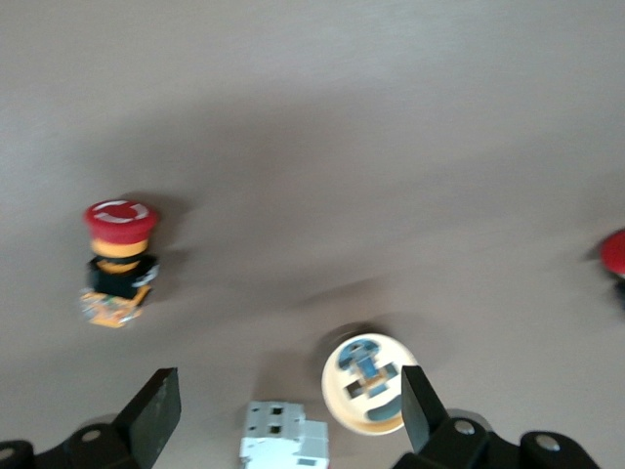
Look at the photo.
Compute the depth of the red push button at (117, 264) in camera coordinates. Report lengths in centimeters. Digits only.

22.8

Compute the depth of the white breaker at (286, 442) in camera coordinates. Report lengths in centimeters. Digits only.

27.7

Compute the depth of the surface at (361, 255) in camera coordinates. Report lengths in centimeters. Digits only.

25.9

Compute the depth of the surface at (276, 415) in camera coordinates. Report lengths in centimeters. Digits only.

29.4

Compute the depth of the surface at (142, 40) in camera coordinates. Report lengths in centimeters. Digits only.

20.7

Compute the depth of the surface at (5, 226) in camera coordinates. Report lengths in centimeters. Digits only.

24.6

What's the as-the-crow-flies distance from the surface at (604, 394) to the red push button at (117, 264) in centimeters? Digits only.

38.4

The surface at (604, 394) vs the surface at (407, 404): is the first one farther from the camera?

yes

